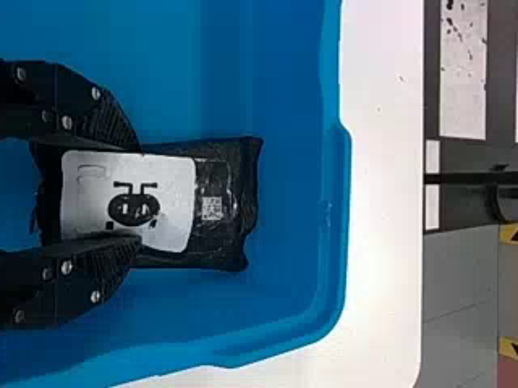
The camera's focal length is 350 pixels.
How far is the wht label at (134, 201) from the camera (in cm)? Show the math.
Real span ~ 6.7 cm
Opposite edges: (62, 195), (193, 206)
Span in pixels = sqrt((193 - 62)**2 + (206 - 195)**2) = 131 px
Distance = focal length * real span / span in pixels = 350 * 6.7 / 131 = 17.9 cm
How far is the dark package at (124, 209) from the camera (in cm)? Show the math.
Real span ~ 12.3 cm
Opposite edges: (36, 214), (256, 203)
Span in pixels = sqrt((256 - 36)**2 + (214 - 203)**2) = 220 px
Distance = focal length * real span / span in pixels = 350 * 12.3 / 220 = 19.6 cm
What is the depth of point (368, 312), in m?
0.322
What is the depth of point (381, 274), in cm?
33.0
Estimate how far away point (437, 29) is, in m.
1.607
